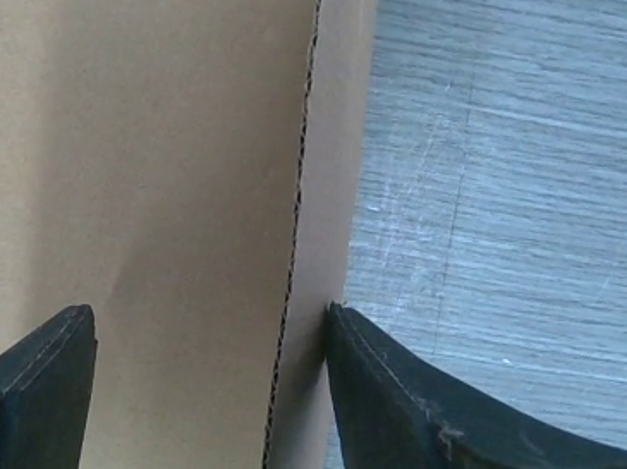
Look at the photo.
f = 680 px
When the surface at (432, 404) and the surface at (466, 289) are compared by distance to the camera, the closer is the surface at (432, 404).
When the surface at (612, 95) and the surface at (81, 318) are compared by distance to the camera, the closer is the surface at (81, 318).
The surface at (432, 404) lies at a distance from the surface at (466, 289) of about 11.7 centimeters.
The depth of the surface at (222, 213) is 19.1 centimeters.
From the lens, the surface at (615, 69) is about 19.1 centimeters away.
